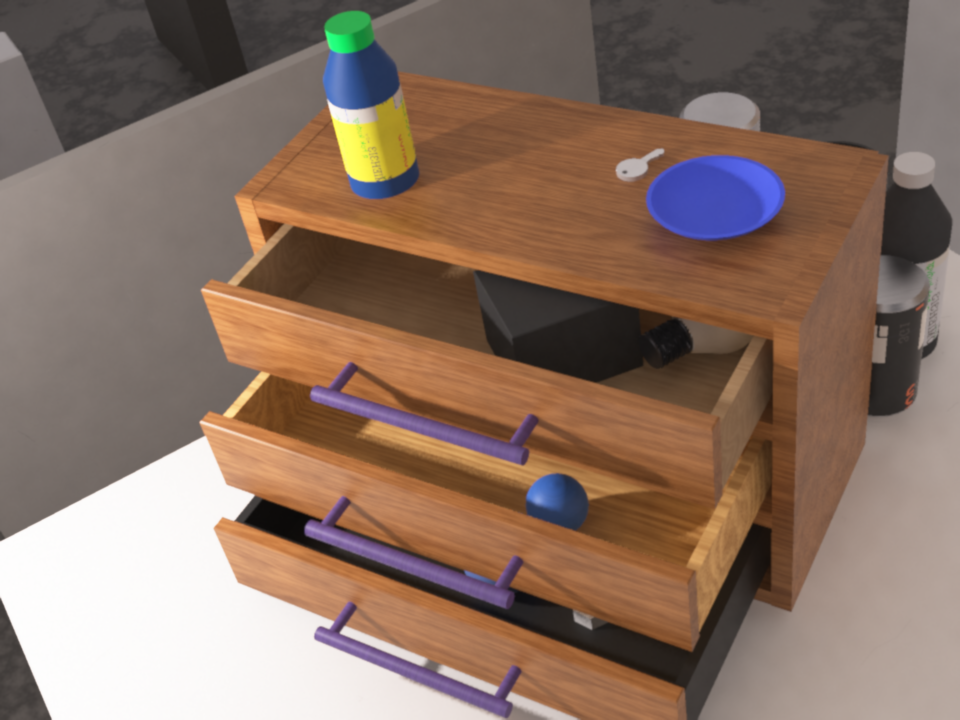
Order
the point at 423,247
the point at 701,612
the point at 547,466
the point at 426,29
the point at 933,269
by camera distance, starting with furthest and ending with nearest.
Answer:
the point at 426,29 → the point at 933,269 → the point at 547,466 → the point at 423,247 → the point at 701,612

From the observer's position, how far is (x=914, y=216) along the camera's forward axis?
100.3 cm

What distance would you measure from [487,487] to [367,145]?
0.253m

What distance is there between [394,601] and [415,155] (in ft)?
1.015

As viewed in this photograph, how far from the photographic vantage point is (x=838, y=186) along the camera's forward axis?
0.835m

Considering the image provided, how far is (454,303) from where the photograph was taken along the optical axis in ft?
3.077

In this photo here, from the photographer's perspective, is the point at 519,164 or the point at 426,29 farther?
the point at 426,29

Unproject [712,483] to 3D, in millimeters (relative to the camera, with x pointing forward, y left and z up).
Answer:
(753, -135, -72)

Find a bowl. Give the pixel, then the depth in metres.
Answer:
(715, 197), 0.839 metres

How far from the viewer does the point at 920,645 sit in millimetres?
900

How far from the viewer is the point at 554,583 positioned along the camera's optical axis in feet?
2.715

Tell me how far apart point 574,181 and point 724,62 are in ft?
6.522

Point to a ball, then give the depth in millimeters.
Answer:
[558, 501], 853 millimeters

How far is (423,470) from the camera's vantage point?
0.943 meters

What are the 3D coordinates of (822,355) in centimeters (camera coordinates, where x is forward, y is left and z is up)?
(81.9, -21.6, 0.3)

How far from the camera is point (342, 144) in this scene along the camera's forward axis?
0.880 metres

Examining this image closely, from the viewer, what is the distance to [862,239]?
84.1cm

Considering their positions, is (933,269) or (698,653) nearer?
(698,653)

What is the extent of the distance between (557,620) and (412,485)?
0.569 feet
